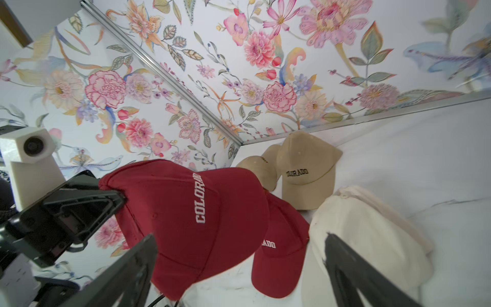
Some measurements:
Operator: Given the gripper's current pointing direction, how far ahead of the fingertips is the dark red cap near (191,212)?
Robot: 9.7 cm.
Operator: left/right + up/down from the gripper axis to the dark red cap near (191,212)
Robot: Left 6.3 cm; down 7.8 cm.
